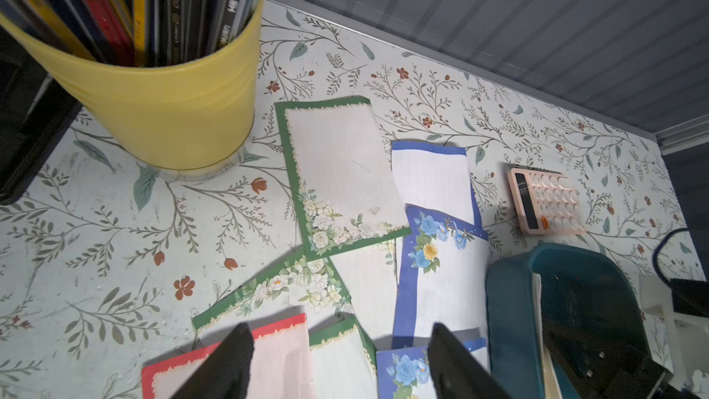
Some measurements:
fingers to the pink calculator located at (x=544, y=202) forward along the gripper's pointing direction: 25.9 cm
end effector advance needed to reach the yellow pencil cup located at (x=166, y=113): 7.5 cm
gap fingertips the green-bordered sheet located at (x=342, y=175): 21.3 cm
lateral move to align with the yellow pencil cup located at (x=166, y=113): 8.9 cm to the left
L/R of the pink calculator located at (x=544, y=202) w.r.t. gripper: right
Image vertical correction to aim the jaws at the yellow pencil cup located at (x=166, y=113): up
